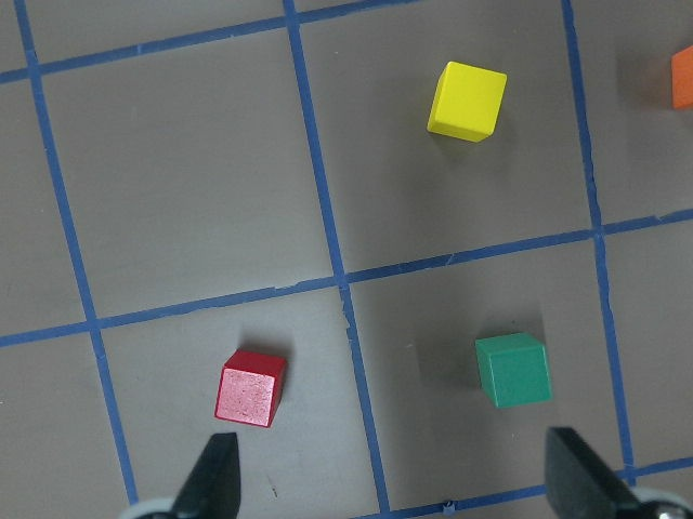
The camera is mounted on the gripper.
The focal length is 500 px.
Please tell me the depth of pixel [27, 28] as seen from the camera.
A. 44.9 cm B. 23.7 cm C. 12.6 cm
A.
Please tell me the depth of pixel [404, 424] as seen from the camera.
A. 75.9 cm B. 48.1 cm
B.
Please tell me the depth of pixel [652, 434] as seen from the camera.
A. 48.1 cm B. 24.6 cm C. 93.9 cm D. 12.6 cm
A.
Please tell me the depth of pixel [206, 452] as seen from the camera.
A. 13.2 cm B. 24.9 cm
A.
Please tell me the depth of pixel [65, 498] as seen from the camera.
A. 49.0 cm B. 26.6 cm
A.
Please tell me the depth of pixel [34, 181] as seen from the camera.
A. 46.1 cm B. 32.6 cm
A.
